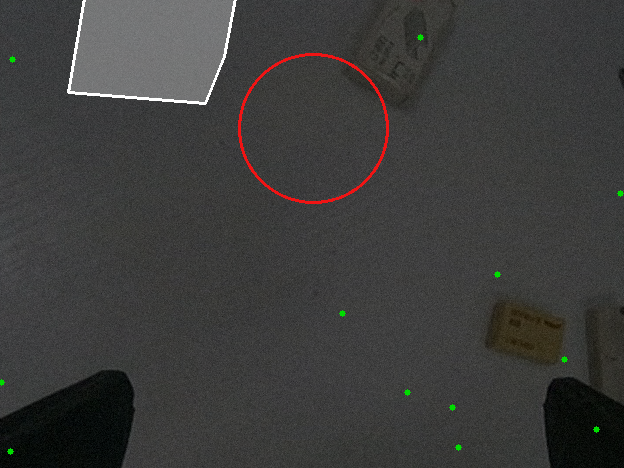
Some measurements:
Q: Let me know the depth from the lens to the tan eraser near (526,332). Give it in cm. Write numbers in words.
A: Thirty centimetres.
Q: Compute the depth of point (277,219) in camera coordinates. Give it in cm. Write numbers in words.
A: Thirty centimetres.
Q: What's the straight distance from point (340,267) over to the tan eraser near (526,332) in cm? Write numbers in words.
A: Nine centimetres.
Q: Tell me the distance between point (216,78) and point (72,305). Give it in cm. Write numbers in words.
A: Eleven centimetres.
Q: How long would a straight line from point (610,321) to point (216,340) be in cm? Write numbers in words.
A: Eighteen centimetres.
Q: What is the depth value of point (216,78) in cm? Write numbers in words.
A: Thirty centimetres.
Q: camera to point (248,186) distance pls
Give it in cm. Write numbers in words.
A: Thirty centimetres.
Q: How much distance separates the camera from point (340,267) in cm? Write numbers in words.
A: Thirty centimetres.
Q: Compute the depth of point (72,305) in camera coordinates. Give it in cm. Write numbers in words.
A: Twenty-seven centimetres.
